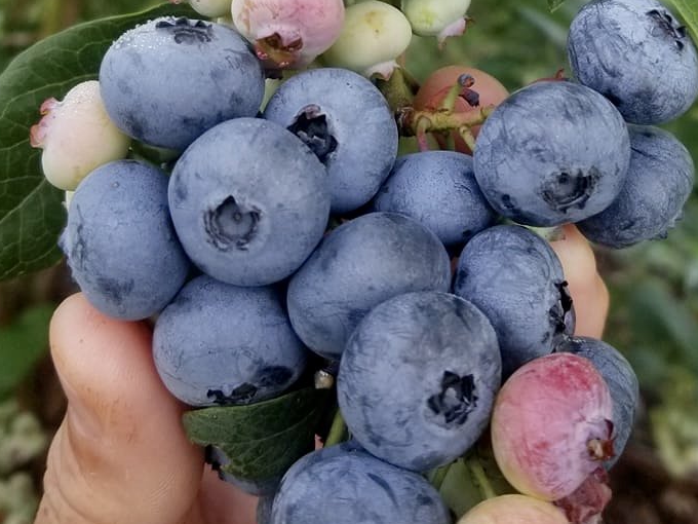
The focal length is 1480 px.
<question>width of the ripe blue blueberry near (420, 378) in m?</question>
<answer>Approximately 0.019 m</answer>
<question>Depth to the ripe blue blueberry near (420, 378), please. Measure in m.</question>
<answer>Approximately 0.159 m</answer>
